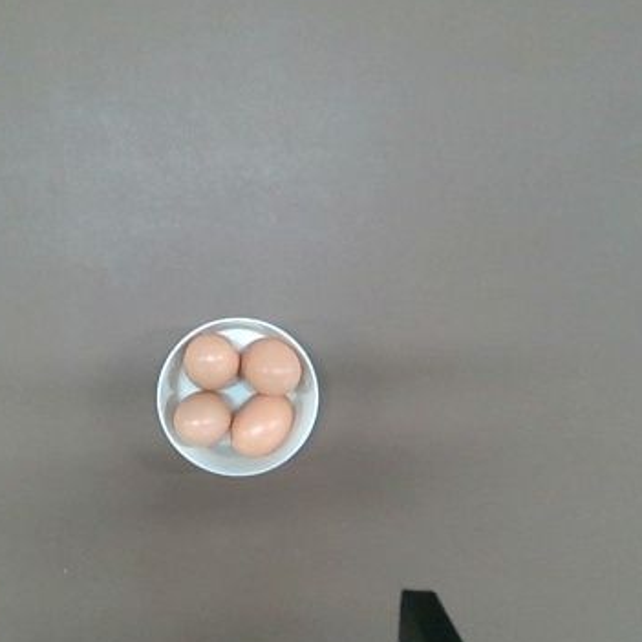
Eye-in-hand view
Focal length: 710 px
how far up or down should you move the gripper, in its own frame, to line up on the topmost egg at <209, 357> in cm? up by 1.1
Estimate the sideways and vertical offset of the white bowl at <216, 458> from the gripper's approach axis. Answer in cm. left by 0.6 and down by 6.7
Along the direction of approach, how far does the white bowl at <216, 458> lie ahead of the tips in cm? 36.6
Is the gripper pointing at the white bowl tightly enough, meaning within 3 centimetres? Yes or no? No
